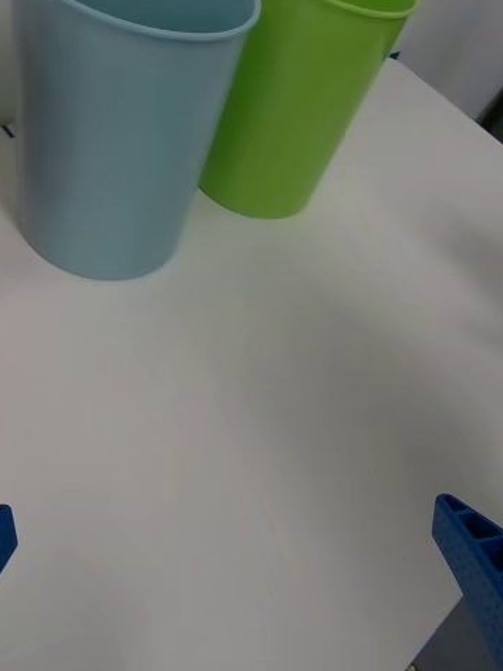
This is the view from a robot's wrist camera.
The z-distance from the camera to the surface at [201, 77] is 36.0 centimetres.
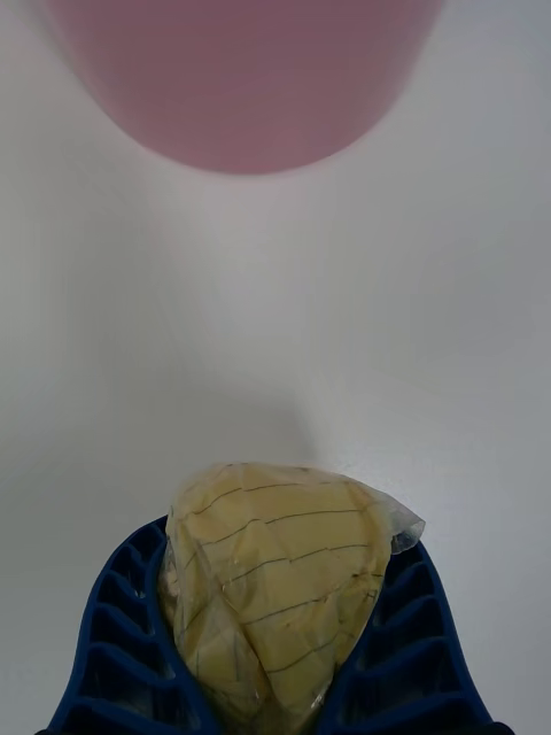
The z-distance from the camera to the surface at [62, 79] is 18.2 centimetres.
